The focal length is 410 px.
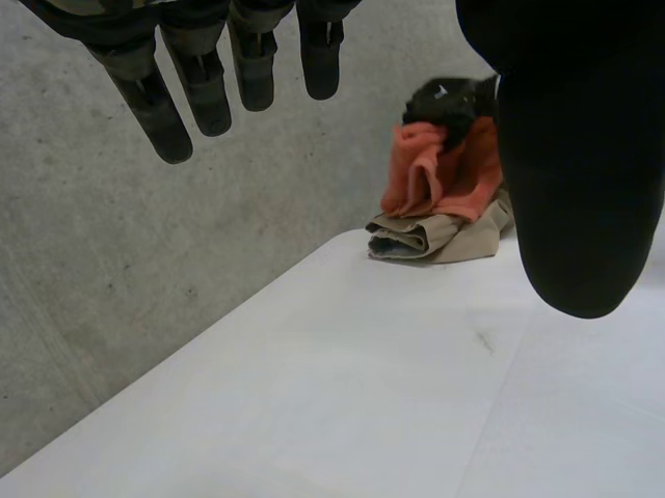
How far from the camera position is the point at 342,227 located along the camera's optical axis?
106.0 cm

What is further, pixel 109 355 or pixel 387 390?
pixel 109 355

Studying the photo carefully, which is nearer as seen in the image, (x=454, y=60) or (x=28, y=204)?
(x=28, y=204)

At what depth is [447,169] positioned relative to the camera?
64.9 centimetres

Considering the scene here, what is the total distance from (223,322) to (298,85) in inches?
22.77

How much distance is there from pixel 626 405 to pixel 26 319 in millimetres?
681

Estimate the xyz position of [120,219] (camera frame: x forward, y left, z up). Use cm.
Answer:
(64.6, 34.0, 5.3)

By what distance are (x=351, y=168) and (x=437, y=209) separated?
0.48m

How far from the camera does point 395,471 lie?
319 mm

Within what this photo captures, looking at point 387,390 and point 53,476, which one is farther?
point 53,476

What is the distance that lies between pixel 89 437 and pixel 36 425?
0.08m

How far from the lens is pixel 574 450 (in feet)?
0.93

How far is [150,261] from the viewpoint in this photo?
26.71 inches

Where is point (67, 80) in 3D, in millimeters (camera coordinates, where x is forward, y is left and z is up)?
(598, 395, 255)

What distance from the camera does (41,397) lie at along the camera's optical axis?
0.56m

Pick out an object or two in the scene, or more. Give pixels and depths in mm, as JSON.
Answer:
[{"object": "beige cloth", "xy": [446, 238], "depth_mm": 623}, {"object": "orange towel", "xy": [437, 171], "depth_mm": 644}]

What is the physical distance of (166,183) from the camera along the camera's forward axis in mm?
708

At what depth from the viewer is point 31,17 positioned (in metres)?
0.57
